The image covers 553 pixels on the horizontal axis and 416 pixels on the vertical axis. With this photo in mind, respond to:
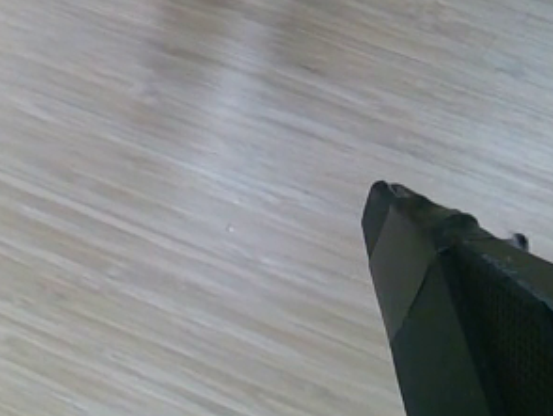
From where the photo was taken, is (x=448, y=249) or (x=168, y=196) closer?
(x=448, y=249)

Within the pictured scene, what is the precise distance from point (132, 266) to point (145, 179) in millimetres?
40

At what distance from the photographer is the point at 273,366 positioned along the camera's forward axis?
1.073ft

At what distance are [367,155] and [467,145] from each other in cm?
3.6

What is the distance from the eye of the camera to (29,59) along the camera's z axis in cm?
29.0

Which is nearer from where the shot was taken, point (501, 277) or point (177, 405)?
point (501, 277)

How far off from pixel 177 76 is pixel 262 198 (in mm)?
60

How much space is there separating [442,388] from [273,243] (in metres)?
0.188

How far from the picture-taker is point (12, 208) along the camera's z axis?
0.314 metres

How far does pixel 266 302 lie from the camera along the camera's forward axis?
1.041 ft

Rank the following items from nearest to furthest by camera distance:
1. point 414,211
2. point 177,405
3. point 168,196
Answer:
1. point 414,211
2. point 168,196
3. point 177,405

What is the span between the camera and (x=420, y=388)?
0.435ft

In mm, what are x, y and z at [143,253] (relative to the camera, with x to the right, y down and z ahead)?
(-57, 19, 315)

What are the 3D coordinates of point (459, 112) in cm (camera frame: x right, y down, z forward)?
(6.7, -3.6, 28.3)

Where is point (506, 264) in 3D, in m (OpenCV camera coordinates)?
(0.031, 0.007, 0.109)

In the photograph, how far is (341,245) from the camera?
30.5 centimetres

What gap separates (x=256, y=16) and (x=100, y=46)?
0.064 m

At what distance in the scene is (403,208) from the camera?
0.460 feet

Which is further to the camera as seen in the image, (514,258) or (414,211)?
(414,211)

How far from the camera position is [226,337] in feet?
1.066

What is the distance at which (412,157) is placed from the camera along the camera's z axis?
0.953 ft

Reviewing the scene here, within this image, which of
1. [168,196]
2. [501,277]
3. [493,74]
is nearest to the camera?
[501,277]

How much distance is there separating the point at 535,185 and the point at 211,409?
0.541 feet
